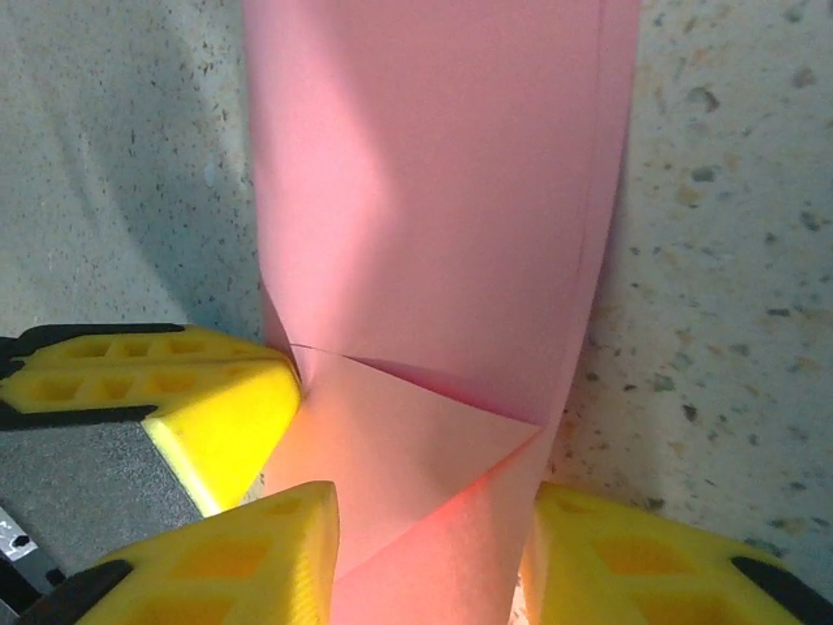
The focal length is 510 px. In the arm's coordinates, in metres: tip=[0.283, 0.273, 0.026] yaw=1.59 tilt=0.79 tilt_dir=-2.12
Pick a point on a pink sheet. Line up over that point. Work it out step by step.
Pink sheet: pixel (437, 139)
Going straight down, the gripper lands at: (471, 483)
Gap right in the picture ≈ -0.007 m
Gap up in the picture ≈ 0.069 m
Picture right, in the arm's axes = (cos(yaw), sin(yaw)) = (cos(1.59), sin(1.59)) = (-0.019, 1.000)
Picture up, in the arm's axes = (-sin(yaw), cos(yaw)) = (-1.000, -0.019)
Move = gap right · picture right + gap up · picture up = -0.007 · (-0.019, 1.000) + 0.069 · (-1.000, -0.019) = (-0.069, -0.008) m
Target = tip + move = (0.283, 0.273) + (-0.069, -0.008) = (0.214, 0.265) m
Distance to move = √((-0.069)² + (-0.008)²) = 0.069 m
Lined up before the move (within 0.02 m)? 0.069 ≥ 0.02, so no
